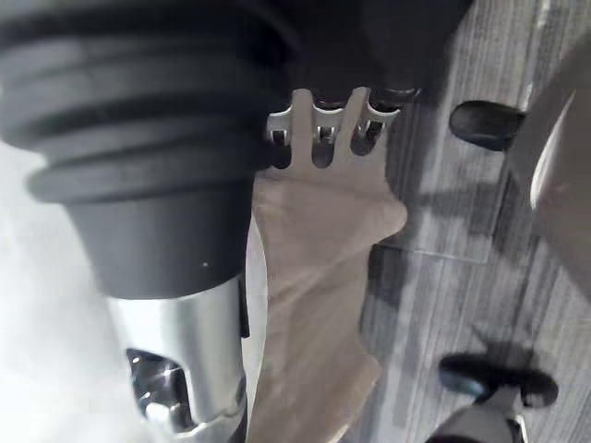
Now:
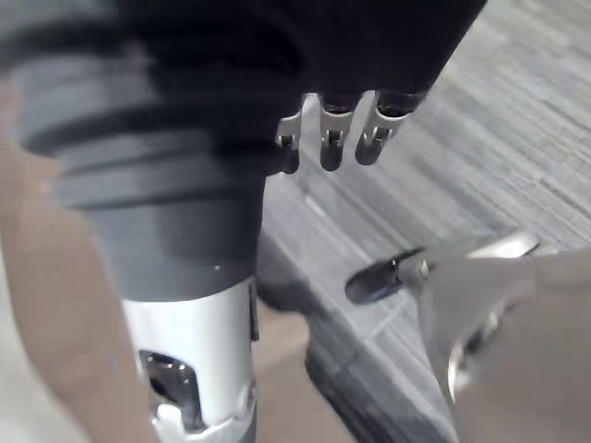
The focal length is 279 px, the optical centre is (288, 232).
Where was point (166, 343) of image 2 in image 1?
on the gripper
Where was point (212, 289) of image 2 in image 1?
on the gripper
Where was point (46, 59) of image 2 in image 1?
on the gripper
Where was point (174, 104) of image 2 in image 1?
on the gripper
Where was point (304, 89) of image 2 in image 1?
on the gripper
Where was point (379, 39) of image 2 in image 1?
on the gripper
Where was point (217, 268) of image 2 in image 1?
on the gripper
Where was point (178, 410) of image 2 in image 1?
on the gripper
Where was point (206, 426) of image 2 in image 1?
on the gripper
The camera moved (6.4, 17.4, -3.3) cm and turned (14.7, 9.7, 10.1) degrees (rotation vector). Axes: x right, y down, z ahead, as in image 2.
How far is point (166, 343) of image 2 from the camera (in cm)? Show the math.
Same point in image 1: it moves with the camera, so can't triangulate
Estimated depth ≈ 6.7 cm
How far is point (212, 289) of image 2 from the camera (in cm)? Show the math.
Same point in image 1: it moves with the camera, so can't triangulate
Estimated depth ≈ 6.5 cm
